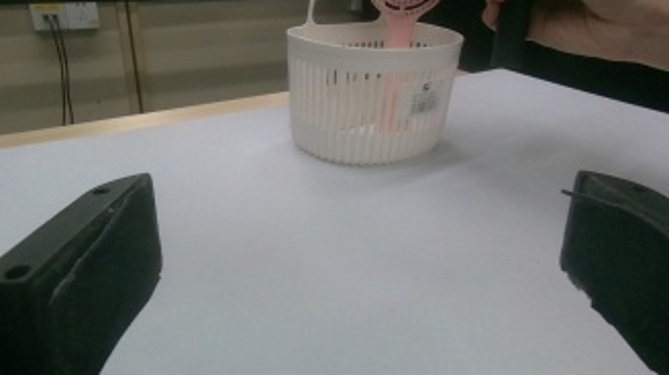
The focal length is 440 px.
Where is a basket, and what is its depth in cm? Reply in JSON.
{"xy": [368, 90], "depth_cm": 34.0}
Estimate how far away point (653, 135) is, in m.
0.47
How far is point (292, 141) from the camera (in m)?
0.41
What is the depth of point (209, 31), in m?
1.52
